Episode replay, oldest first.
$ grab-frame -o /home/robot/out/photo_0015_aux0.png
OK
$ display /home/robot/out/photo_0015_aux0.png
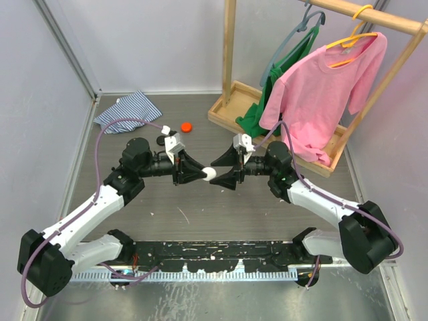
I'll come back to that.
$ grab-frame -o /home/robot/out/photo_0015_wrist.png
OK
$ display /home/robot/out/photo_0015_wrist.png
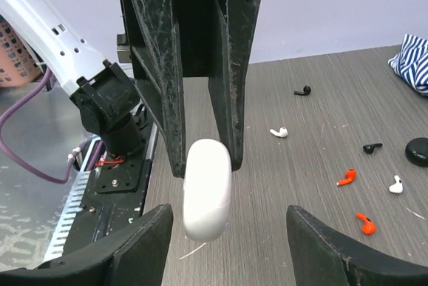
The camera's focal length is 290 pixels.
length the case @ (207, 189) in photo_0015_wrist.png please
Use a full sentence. The overall length of the case @ (207, 189) in photo_0015_wrist.png works out to 0.048 meters.
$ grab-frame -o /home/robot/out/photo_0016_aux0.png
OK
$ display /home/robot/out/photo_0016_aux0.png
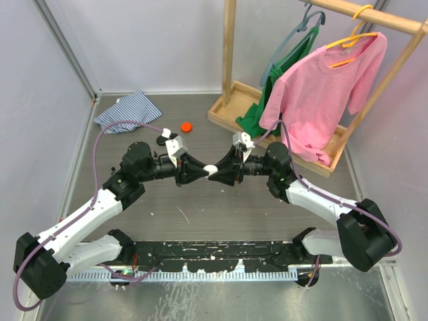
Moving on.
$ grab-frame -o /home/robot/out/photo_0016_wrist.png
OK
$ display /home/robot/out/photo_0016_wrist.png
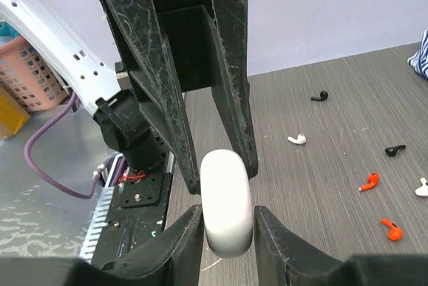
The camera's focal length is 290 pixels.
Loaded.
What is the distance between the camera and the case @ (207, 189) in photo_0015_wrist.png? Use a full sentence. From where the picture was taken, the case @ (207, 189) in photo_0015_wrist.png is about 0.121 meters away.
